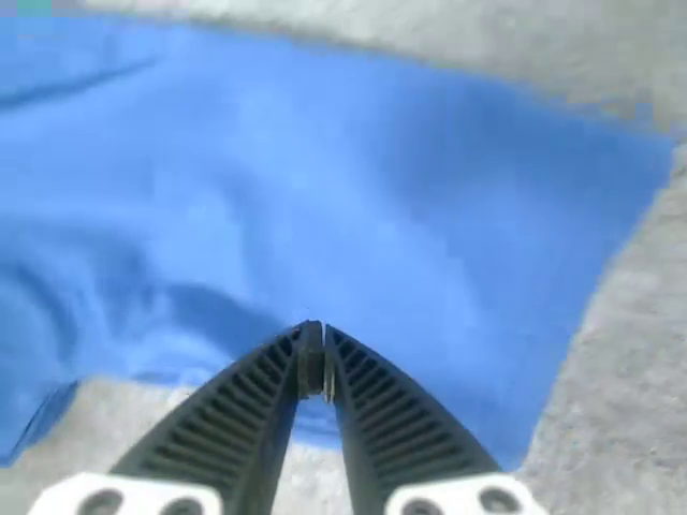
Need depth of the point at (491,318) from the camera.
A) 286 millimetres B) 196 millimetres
B
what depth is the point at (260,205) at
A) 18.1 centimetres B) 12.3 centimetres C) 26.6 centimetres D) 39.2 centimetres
A
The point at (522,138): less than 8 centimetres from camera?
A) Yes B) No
B
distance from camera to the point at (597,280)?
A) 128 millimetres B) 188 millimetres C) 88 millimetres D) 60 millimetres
B
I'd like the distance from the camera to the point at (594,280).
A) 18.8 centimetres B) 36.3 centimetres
A
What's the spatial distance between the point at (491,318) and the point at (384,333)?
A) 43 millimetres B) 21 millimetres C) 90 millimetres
A
